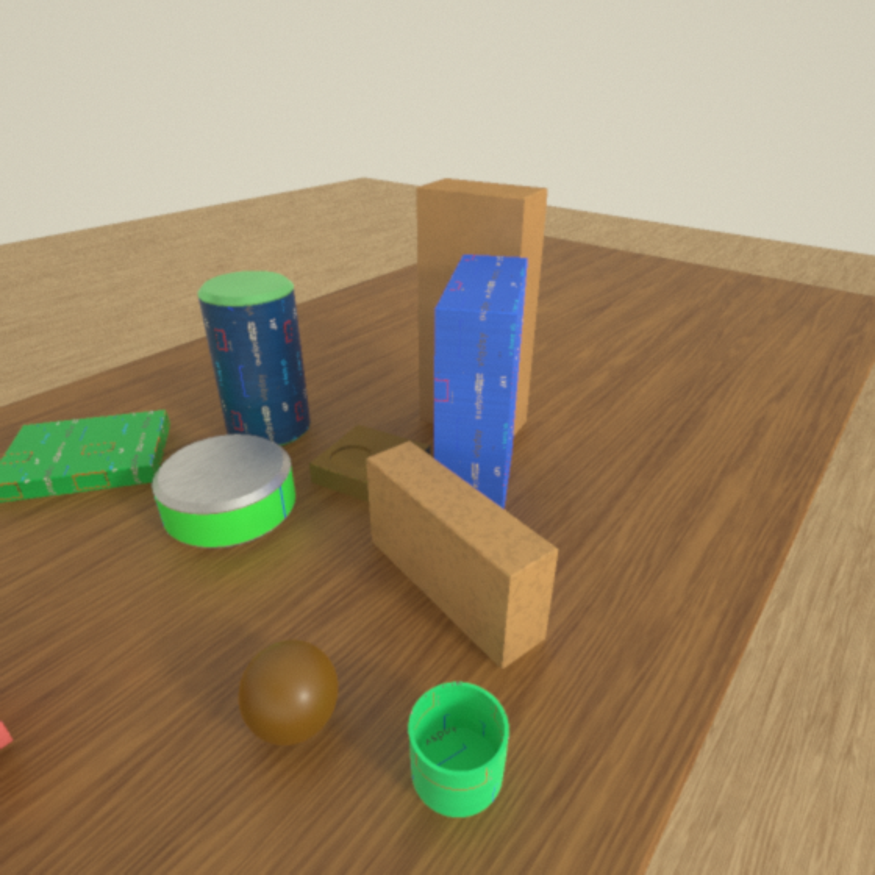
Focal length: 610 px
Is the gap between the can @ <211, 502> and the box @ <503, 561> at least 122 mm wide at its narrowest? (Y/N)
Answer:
N.
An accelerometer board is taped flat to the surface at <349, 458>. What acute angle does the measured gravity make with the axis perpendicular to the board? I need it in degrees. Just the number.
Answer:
1
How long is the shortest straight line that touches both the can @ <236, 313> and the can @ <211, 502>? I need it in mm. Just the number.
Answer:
26
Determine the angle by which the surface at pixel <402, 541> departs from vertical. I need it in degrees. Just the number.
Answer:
0
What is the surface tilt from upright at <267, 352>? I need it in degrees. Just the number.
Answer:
0
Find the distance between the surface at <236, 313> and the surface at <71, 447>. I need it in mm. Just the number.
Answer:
165
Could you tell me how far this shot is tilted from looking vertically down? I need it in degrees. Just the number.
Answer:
58
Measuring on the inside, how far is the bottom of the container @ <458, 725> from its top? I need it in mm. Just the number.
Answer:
29
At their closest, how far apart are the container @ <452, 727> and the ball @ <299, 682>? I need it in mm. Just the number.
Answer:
36
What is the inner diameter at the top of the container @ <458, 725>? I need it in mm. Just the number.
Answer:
37
